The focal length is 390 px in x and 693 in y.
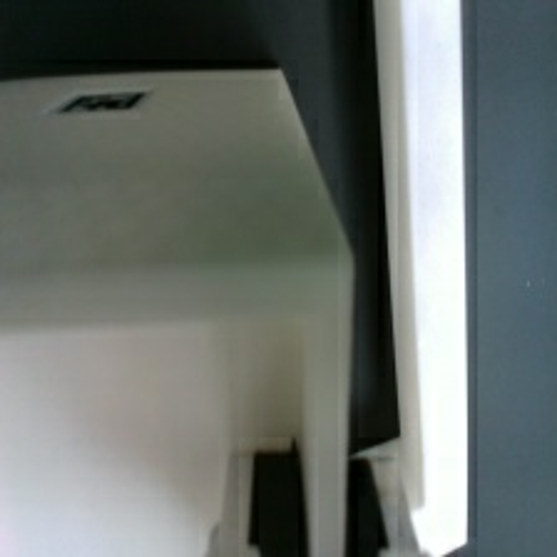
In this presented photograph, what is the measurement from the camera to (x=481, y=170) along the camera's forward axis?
0.177m

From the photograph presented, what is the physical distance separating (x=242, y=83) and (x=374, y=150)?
0.195 feet

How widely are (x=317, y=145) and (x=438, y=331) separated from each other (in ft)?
0.218

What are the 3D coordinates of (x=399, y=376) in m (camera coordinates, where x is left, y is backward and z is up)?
(-0.058, -0.196, -0.029)

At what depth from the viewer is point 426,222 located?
5.86 inches

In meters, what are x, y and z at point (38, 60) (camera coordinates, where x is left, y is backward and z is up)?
(0.095, -0.153, 0.047)

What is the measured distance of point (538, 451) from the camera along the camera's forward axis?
21.2cm

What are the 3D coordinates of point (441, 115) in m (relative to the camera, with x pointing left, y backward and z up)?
(-0.057, -0.141, 0.032)

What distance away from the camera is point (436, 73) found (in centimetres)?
13.7

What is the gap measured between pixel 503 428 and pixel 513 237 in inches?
2.37

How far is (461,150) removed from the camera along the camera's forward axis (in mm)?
144

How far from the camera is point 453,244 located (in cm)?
15.2

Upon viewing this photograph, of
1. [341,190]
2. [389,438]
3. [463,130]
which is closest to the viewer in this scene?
[463,130]

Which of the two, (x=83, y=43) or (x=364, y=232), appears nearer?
(x=83, y=43)

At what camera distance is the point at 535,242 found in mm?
186

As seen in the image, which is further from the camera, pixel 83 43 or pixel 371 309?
pixel 371 309

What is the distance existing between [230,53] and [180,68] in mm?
20

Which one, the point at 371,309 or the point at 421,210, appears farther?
the point at 371,309

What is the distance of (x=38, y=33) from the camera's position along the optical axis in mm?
151

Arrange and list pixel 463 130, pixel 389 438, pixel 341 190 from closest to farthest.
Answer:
pixel 463 130, pixel 341 190, pixel 389 438

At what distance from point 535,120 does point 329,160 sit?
92 mm

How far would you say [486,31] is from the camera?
0.540 feet

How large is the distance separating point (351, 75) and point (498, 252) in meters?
0.086
